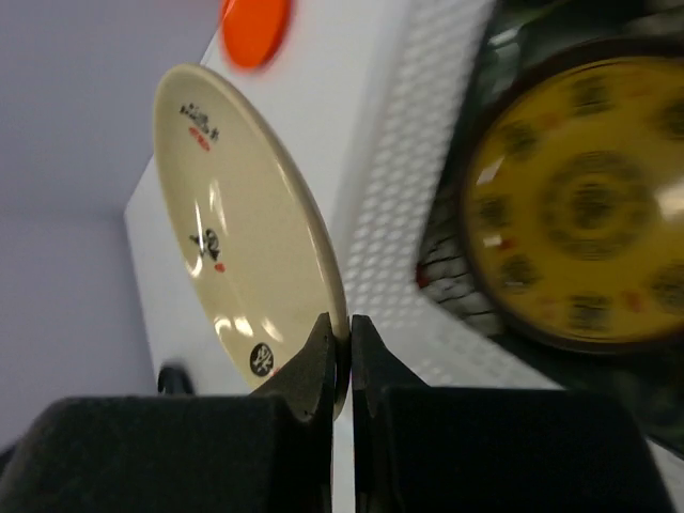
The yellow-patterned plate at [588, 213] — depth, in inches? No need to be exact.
The depth of the yellow-patterned plate at [588, 213] is 8 inches.
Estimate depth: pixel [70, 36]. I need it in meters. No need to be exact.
The estimated depth of pixel [70, 36] from the camera is 0.55 meters.
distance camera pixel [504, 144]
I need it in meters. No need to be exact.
Pixel [504, 144] has a depth from the camera of 0.23 meters.
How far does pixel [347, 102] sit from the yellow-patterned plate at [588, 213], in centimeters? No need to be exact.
The 3D distance between the yellow-patterned plate at [588, 213] and pixel [347, 102] comes to 28 centimeters.
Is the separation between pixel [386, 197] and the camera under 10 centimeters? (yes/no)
no
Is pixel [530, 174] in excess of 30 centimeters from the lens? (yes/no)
no
